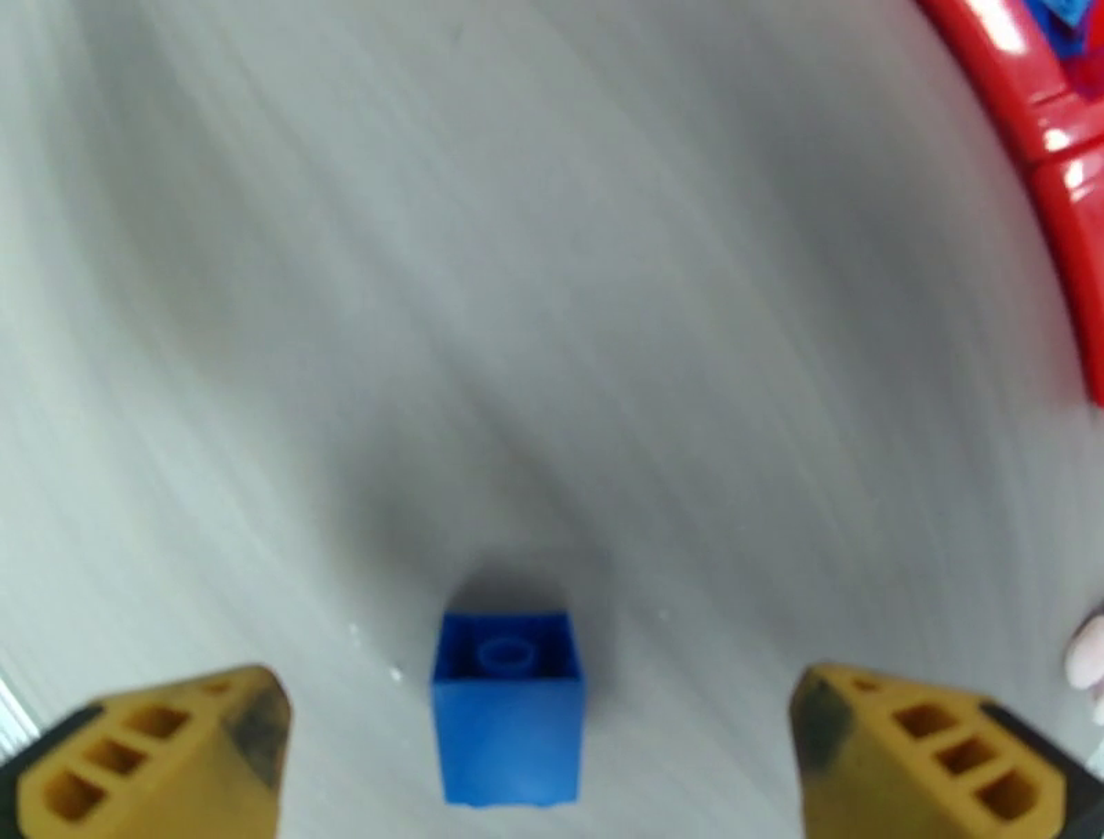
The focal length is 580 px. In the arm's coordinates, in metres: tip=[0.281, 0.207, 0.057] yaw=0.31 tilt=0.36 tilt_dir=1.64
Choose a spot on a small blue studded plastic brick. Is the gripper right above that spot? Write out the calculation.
Small blue studded plastic brick: pixel (508, 674)
Spot straight below the gripper: (538, 598)
Gap right in the image ≈ -0.008 m
Gap up in the image ≈ -0.008 m
Image right, in the arm's axes = (cos(yaw), sin(yaw)) = (cos(0.31), sin(0.31)) = (0.952, 0.305)
Image up, in the arm's axes = (-sin(yaw), cos(yaw)) = (-0.305, 0.952)
Move = gap right * image right + gap up * image up = -0.008 * (0.952, 0.305) + (-0.008) * (-0.305, 0.952) = (-0.005, -0.010) m
Goal = tip + move = (0.281, 0.207) + (-0.005, -0.010) = (0.276, 0.197) m
Distance to move = sqrt((-0.005)^2 + (-0.010)^2) = 0.011 m
Lined up (within 0.02 m)? 0.011 < 0.02, so yes
